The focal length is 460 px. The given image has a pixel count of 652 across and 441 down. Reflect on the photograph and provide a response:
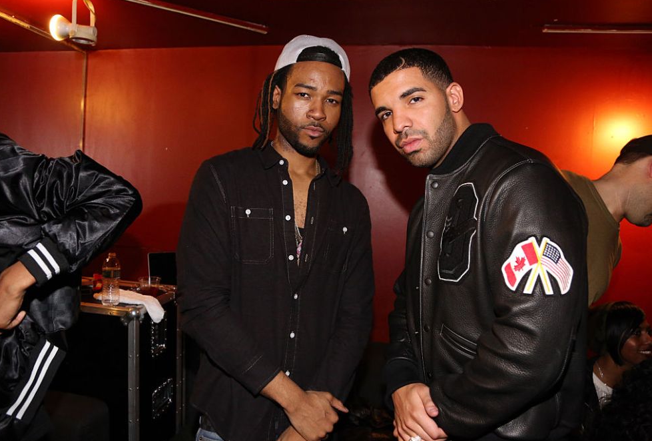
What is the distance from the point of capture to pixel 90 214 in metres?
1.55

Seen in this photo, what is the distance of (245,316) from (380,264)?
263 cm

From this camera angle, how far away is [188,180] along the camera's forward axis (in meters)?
4.52

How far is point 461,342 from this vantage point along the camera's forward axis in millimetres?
1294

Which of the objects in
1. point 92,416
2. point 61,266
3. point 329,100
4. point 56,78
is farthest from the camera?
point 56,78

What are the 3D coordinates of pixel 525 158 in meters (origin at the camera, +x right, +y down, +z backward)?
(0.52, -0.16, -1.19)

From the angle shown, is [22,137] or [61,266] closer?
[61,266]

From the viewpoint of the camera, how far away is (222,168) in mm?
1762

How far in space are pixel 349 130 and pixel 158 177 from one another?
3.00 metres

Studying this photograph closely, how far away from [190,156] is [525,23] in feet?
10.3

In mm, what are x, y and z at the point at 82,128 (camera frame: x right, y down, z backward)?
(-2567, -971, -4821)

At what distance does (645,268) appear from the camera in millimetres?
3925

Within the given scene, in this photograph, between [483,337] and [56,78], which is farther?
[56,78]

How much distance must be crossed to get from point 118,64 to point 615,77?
15.3 ft

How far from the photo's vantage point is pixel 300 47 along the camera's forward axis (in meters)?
1.91

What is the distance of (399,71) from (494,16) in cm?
227

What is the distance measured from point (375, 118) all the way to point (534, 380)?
328 centimetres

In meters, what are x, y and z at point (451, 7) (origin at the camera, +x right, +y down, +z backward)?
(0.87, -1.47, -3.17)

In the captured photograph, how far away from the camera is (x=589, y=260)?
1.98m

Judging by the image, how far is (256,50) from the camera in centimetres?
424

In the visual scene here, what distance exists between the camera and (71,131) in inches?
193

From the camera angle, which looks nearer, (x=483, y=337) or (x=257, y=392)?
(x=483, y=337)

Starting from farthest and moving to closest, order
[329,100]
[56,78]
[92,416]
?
[56,78] → [92,416] → [329,100]
